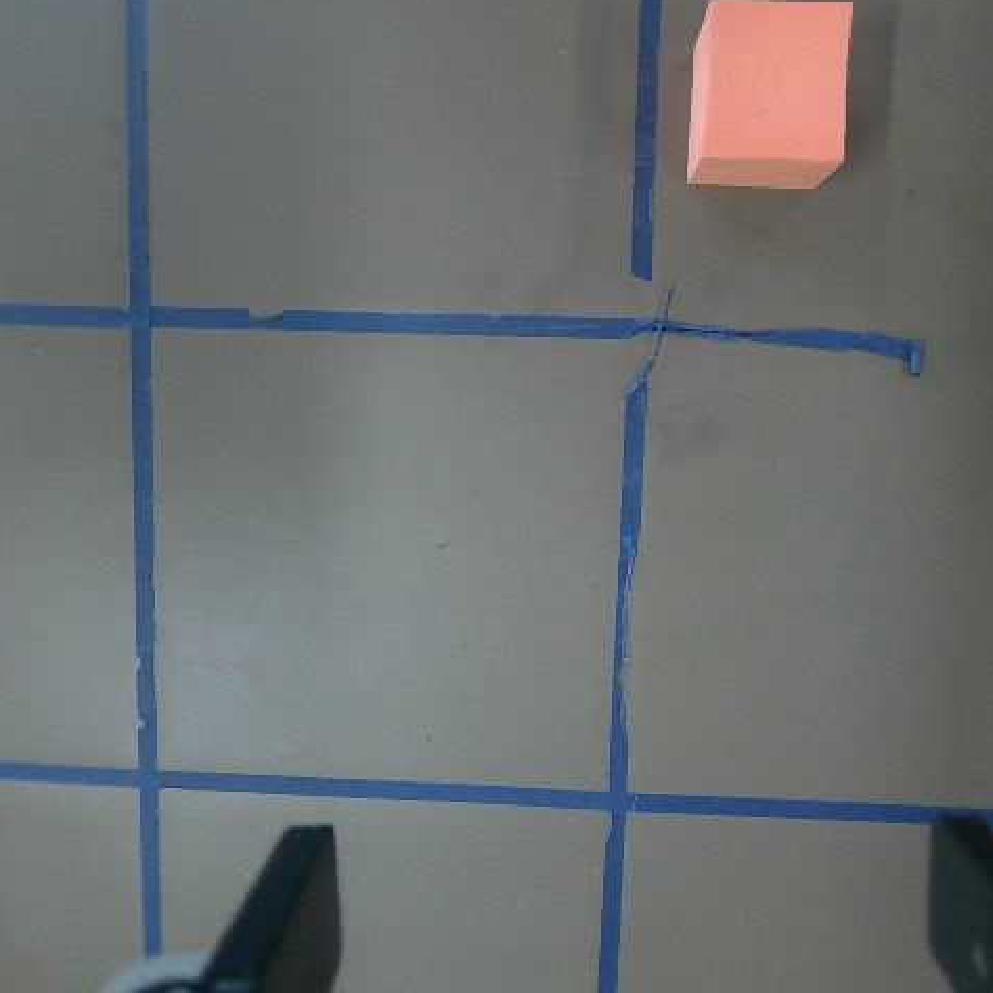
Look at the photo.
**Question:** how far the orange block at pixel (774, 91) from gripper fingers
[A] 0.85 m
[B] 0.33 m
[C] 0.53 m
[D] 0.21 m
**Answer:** B

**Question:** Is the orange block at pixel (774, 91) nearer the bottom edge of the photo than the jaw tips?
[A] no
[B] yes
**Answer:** A

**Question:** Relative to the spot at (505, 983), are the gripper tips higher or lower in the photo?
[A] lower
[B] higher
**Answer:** B

